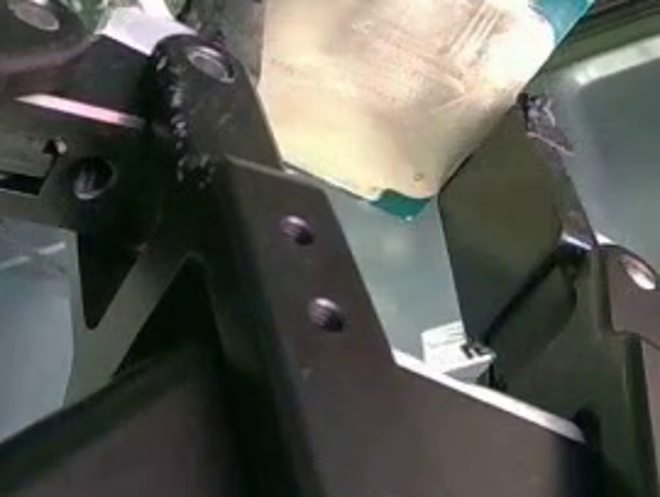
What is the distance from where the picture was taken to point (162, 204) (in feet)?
0.329

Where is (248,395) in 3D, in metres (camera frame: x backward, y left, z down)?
(-0.074, 0.006, 0.011)

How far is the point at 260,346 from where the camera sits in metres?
0.074

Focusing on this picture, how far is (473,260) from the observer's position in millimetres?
144

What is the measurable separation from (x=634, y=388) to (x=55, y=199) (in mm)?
63

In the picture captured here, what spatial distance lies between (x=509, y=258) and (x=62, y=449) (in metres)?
0.082

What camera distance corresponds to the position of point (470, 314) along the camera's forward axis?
13.8cm

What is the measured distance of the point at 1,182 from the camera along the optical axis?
0.337ft

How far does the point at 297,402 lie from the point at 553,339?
5.5cm

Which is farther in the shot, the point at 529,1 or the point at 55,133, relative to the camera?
the point at 529,1

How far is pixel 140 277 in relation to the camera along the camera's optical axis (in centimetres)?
9.9

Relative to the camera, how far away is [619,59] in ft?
1.089

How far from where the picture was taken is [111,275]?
0.109 m

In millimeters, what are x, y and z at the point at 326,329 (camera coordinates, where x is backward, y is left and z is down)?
(-81, 0, 6)

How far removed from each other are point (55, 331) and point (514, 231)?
248 mm

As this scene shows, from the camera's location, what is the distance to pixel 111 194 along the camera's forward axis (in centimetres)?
11.0

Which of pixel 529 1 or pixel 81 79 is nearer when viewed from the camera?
pixel 81 79

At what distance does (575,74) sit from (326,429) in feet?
0.947

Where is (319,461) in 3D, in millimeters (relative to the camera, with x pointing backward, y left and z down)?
(-66, 1, 14)
